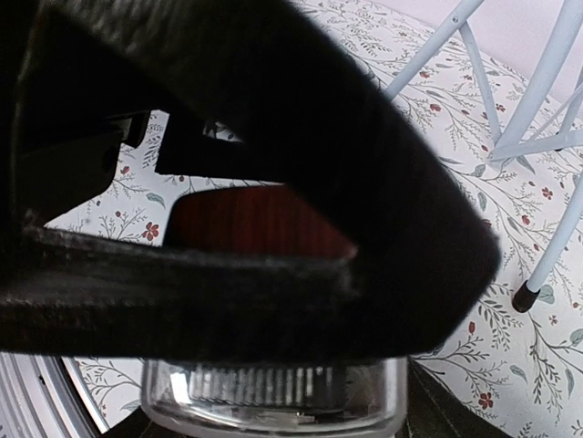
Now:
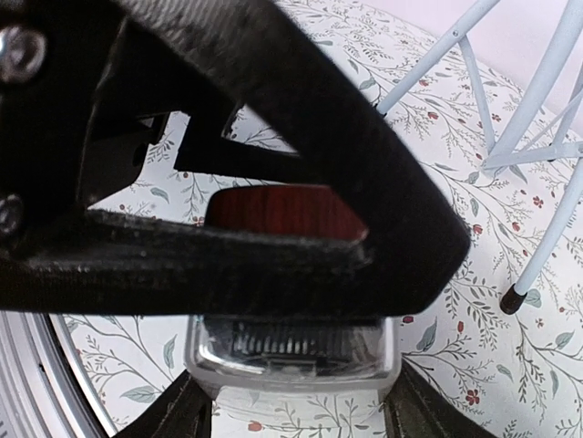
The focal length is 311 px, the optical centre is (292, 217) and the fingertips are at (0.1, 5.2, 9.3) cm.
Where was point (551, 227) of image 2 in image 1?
[564, 220]
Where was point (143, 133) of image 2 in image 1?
[111, 135]
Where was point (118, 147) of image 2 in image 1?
[79, 153]
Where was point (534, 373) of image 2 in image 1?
[549, 373]
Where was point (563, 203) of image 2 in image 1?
[576, 195]
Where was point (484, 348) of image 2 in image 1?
[496, 348]
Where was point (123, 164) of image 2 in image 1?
[88, 171]
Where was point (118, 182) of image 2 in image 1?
[83, 192]
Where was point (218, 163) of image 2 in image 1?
[202, 164]
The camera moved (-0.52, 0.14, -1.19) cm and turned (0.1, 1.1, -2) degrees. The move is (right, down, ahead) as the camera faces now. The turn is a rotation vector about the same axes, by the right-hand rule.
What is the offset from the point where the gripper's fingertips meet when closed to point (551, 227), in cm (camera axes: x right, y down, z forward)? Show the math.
Same point in image 1: (564, 220)
Lens distortion: too large to triangulate
Depth ≈ 17.4 cm
Right of the camera ≈ 19.2 cm
Down from the camera ≈ 0.8 cm
From the fingertips = (right, down, depth) - fingertips = (19.2, 0.8, 17.4) - (0.1, 5.2, 9.3) = (19.1, -4.4, 8.1) cm
If I closed now, would that point be between the fingertips? no
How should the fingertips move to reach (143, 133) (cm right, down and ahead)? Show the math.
Same point in image 1: (111, 135)
Lens distortion: too large to triangulate
Depth ≈ 8.5 cm
Right of the camera ≈ -4.5 cm
Down from the camera ≈ -2.5 cm
From the fingertips = (right, down, depth) - fingertips = (-4.5, -2.5, 8.5) - (0.1, 5.2, 9.3) = (-4.6, -7.7, -0.8) cm
If I closed now, would that point be between the fingertips? no
